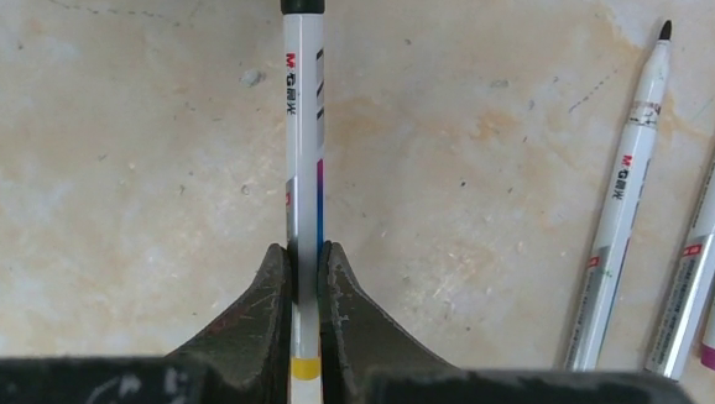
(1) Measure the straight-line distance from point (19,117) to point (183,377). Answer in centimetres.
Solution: 18.9 centimetres.
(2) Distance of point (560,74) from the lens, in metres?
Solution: 0.186 metres.
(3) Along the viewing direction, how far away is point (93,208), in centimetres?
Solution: 18.6 centimetres.
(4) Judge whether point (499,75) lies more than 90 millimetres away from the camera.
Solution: Yes.
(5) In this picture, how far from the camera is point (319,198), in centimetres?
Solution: 13.8 centimetres.
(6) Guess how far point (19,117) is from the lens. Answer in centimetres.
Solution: 18.1 centimetres.
